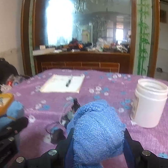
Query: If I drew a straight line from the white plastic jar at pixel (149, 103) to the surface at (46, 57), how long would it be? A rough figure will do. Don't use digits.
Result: One thousand three hundred seventy-eight millimetres.
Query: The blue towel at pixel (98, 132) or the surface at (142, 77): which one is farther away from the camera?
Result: The surface at (142, 77).
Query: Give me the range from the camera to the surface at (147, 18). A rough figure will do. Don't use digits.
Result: Nine hundred ninety-seven millimetres.
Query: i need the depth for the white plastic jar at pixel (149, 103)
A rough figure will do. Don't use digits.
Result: Two hundred nineteen millimetres.
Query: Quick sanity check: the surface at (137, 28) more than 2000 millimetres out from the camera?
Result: No.
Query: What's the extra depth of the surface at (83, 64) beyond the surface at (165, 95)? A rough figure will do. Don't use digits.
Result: One thousand thirty-four millimetres.
